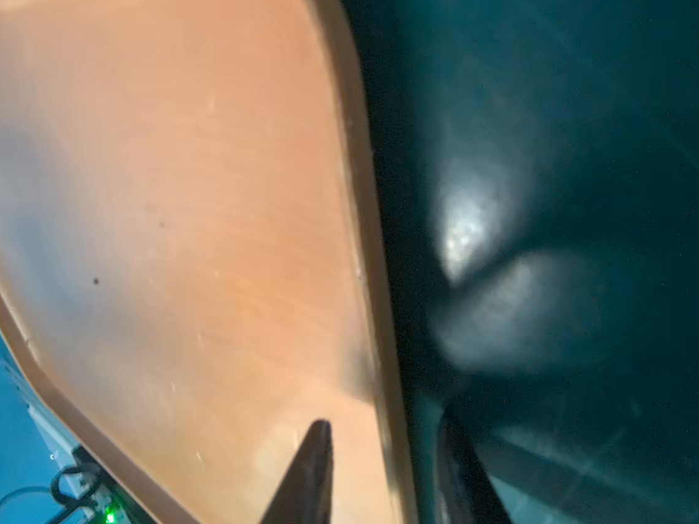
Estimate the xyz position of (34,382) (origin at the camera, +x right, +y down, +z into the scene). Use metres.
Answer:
(-0.255, 0.088, 0.374)

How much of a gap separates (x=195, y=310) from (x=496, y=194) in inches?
4.17

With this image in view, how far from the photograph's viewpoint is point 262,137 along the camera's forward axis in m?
0.082

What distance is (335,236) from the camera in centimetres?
8.5

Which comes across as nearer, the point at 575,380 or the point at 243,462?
the point at 575,380

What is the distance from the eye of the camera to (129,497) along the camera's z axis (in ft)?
1.260

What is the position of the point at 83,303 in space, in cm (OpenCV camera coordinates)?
(-12.7, 1.6, 21.4)

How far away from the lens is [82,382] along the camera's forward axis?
30.6cm

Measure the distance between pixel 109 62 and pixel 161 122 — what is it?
0.021m

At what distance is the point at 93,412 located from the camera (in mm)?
327

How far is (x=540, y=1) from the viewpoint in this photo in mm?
47

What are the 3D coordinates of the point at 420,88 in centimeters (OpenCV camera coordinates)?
(1.1, -2.6, 6.2)

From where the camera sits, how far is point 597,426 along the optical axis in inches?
2.87

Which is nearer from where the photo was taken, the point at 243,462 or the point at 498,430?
the point at 498,430

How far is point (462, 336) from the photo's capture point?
0.267 feet

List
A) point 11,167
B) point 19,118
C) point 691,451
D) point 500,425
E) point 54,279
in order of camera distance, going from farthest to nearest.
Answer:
point 54,279, point 11,167, point 19,118, point 500,425, point 691,451

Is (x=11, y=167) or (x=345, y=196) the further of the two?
(x=11, y=167)

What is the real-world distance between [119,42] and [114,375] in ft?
0.630

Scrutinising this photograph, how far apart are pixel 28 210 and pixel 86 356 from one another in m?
0.094

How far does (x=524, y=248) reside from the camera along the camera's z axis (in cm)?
6.5

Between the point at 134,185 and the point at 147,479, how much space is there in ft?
0.765

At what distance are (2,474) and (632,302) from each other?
807mm

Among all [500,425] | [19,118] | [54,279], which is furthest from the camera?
[54,279]
